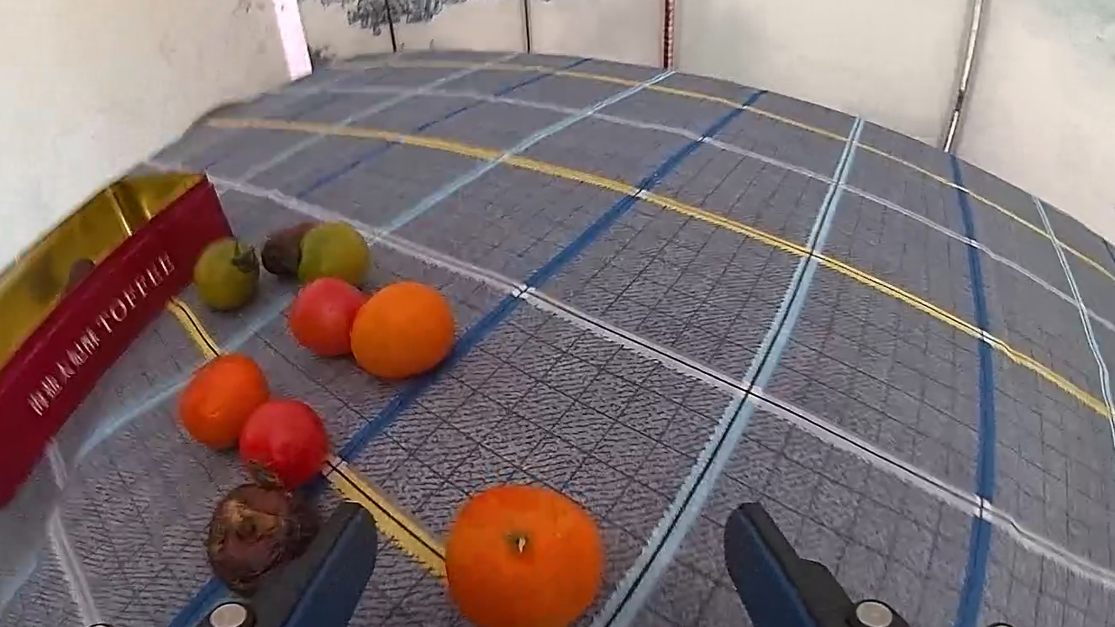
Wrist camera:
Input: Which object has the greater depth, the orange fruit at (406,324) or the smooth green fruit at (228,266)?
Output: I think the smooth green fruit.
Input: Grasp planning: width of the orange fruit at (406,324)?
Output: About 3.9 cm.
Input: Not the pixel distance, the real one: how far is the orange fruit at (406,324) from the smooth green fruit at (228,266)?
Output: Around 12.0 cm.
